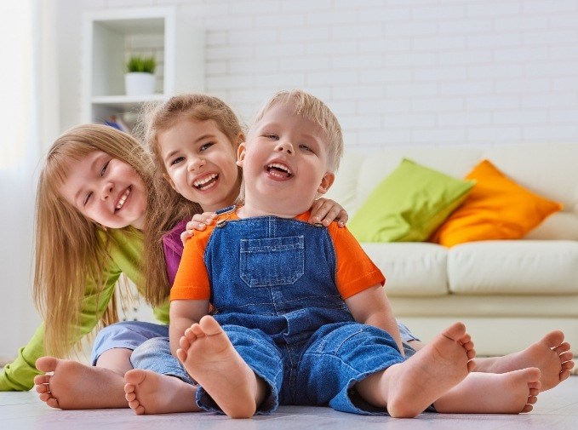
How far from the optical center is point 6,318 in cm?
451

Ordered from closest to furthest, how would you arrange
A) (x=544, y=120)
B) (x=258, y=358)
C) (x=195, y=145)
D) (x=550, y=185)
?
(x=258, y=358) < (x=195, y=145) < (x=550, y=185) < (x=544, y=120)

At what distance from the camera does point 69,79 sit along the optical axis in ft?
18.8

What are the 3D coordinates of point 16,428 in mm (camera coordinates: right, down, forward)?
(-453, 355, 1494)

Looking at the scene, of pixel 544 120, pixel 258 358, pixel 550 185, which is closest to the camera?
pixel 258 358

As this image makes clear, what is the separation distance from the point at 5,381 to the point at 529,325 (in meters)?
2.12

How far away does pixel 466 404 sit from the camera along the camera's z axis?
5.44 feet

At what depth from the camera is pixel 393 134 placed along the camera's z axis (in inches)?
212

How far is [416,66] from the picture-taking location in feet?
17.5

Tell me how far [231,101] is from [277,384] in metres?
4.12

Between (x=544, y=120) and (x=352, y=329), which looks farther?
(x=544, y=120)

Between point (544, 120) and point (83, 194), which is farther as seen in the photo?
point (544, 120)

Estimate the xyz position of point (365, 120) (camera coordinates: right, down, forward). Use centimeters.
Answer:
(46, -57, 541)

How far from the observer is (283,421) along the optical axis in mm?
1509

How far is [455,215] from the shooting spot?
13.8 ft

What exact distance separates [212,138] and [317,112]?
0.37 metres

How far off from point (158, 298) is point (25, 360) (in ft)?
1.49

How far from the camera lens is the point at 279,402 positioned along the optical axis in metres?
1.80

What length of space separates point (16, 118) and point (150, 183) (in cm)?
266

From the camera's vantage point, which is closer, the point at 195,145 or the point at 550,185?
the point at 195,145

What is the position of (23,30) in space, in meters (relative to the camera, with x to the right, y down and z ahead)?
(-1.41, -0.98, 4.79)

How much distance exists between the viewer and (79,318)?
2.33m

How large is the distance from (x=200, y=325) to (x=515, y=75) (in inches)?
165
